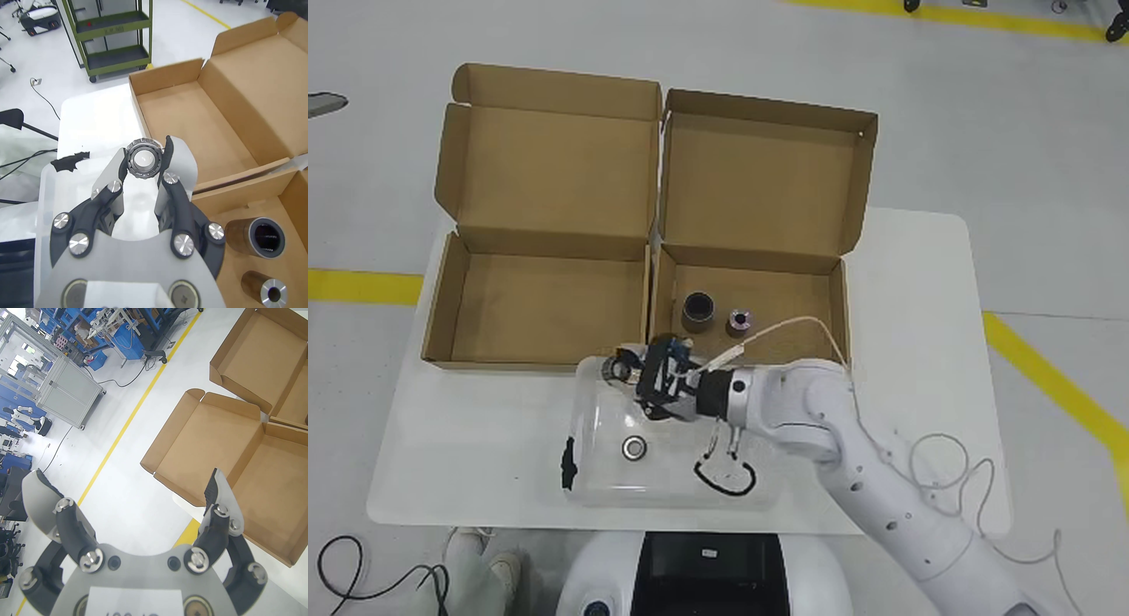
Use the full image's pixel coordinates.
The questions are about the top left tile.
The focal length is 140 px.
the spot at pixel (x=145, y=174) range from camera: 0.13 m
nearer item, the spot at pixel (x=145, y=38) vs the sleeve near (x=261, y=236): the sleeve near (x=261, y=236)
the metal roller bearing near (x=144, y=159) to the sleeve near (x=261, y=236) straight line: 0.21 m
